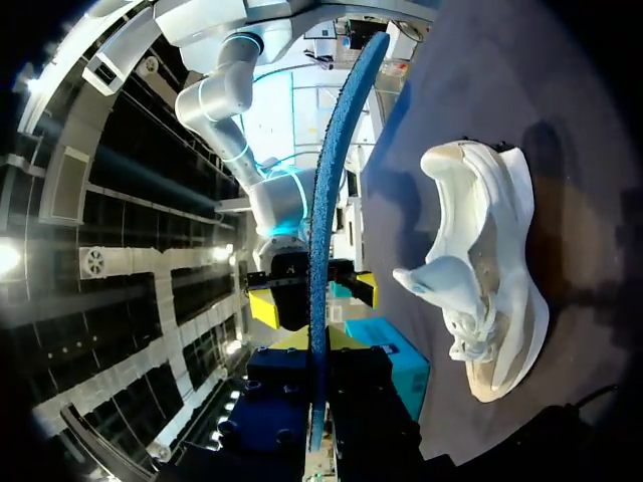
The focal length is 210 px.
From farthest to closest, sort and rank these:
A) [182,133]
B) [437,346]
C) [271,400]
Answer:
1. [182,133]
2. [437,346]
3. [271,400]

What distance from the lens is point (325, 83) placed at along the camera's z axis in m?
2.567

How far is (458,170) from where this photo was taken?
0.533ft

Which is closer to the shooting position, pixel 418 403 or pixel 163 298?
pixel 418 403

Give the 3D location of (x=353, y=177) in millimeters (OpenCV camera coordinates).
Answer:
(662, -1372, 4054)

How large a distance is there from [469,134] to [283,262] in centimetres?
32.5

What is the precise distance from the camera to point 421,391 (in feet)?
1.124

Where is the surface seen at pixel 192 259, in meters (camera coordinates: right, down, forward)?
(-3.740, 0.399, 5.435)

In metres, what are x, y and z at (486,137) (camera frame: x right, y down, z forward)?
(0.220, -0.144, 0.187)

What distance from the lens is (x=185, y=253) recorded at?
5149 mm

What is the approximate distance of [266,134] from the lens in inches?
71.42

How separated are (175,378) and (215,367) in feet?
6.226

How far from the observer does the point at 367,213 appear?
0.935 metres

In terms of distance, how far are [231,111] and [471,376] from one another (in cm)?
61.3

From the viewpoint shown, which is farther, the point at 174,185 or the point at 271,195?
the point at 174,185

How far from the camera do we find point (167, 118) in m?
3.817

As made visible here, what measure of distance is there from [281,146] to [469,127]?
1.934 m

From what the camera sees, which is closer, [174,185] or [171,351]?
[171,351]

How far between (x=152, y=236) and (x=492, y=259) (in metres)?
5.667

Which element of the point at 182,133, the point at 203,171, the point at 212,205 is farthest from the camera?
the point at 212,205

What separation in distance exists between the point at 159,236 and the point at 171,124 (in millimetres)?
3090

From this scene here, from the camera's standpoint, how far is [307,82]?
252.0cm

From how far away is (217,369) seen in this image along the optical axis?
18.225ft
